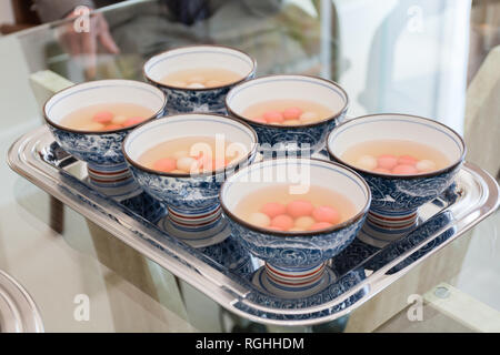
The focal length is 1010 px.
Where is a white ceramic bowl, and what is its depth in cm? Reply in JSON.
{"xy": [289, 92], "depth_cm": 98.5}
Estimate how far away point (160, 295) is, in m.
0.79
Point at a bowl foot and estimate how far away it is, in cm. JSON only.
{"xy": [293, 280], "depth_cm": 78.7}
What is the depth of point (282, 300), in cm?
77.3
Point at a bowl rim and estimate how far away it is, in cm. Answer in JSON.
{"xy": [301, 232], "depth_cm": 73.9}
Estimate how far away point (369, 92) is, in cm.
108.1
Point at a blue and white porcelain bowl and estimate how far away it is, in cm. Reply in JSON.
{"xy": [296, 246], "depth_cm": 74.8}
